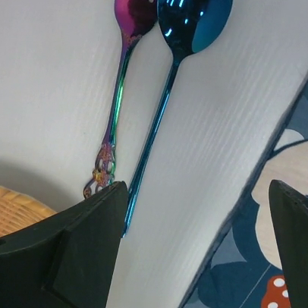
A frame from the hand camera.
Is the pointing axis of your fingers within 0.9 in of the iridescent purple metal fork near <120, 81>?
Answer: No.
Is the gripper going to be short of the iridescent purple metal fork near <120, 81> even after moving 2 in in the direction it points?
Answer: Yes.
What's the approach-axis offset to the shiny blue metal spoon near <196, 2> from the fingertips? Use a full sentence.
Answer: For the fingertips to be even with the shiny blue metal spoon near <196, 2>, the arm must advance 6.9 cm.
